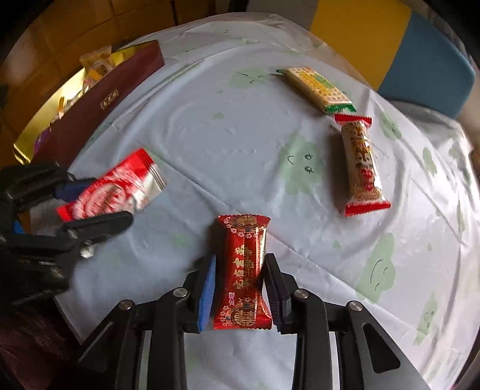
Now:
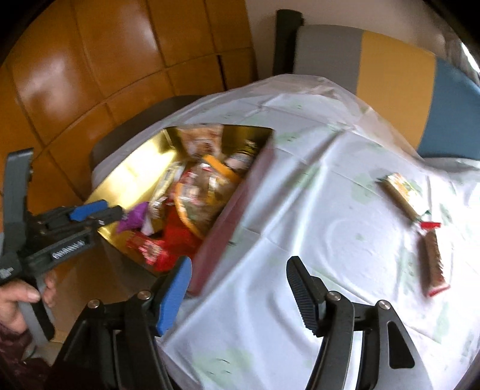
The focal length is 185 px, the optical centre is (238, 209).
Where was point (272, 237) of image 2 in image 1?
[119, 124]
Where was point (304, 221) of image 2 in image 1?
[156, 106]
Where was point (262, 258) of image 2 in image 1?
[104, 143]
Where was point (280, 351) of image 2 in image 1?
hidden
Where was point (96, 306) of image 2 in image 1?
on the gripper
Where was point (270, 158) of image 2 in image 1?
[151, 64]
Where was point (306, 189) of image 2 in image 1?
[174, 82]
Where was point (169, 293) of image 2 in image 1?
on the gripper
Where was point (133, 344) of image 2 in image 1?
on the gripper
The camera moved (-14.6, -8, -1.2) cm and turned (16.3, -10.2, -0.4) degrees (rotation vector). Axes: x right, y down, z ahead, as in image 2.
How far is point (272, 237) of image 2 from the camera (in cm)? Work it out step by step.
Match in image 1: (119, 124)
Lens distortion: too large to triangulate
Depth ~ 22.0 cm
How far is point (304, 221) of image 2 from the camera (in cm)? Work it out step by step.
Match in image 1: (156, 106)
Lens distortion: too large to triangulate
Depth ~ 22.8 cm
